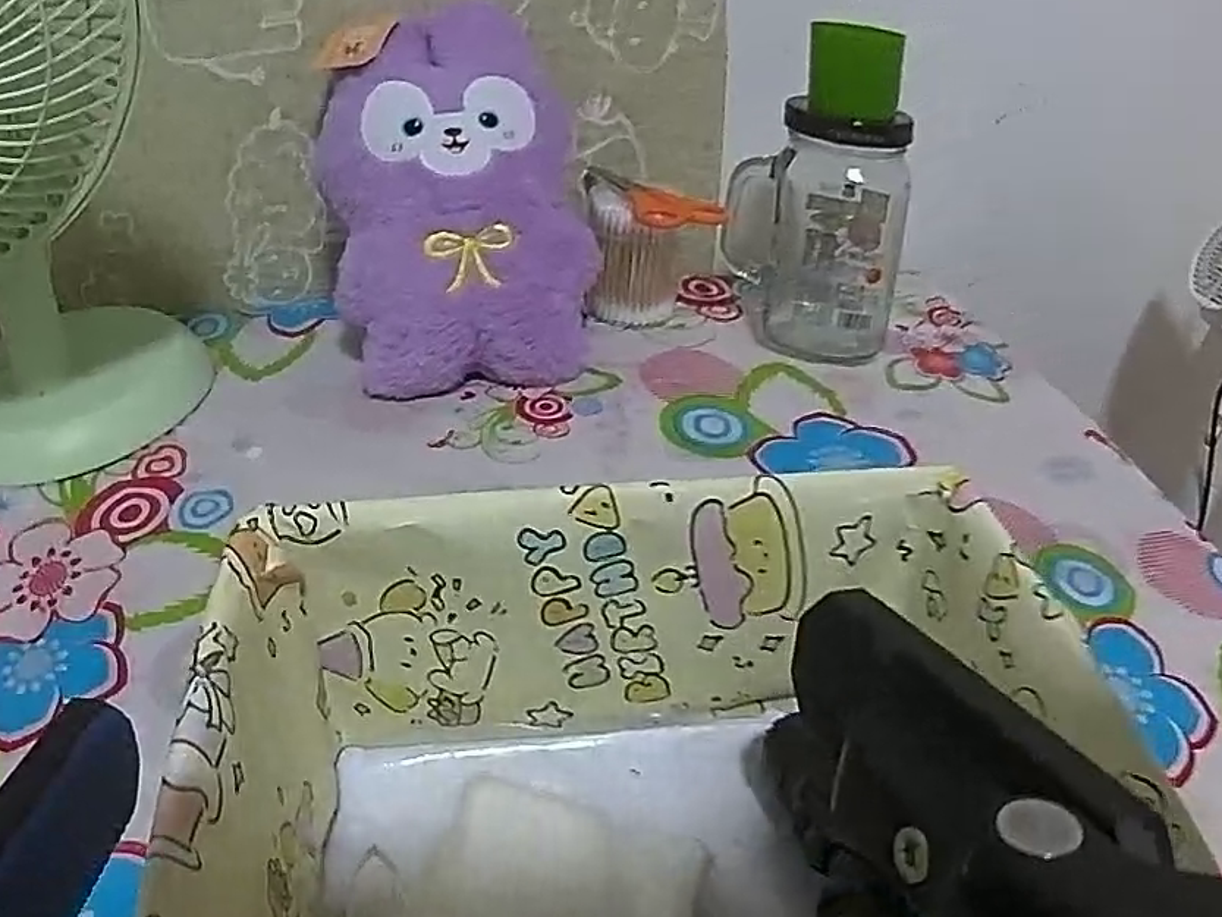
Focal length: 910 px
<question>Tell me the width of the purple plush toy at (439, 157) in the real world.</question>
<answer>12 cm</answer>
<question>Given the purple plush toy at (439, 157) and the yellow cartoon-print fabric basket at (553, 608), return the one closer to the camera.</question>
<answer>the yellow cartoon-print fabric basket</answer>
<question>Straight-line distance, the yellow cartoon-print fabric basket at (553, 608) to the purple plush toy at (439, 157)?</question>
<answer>28 cm</answer>
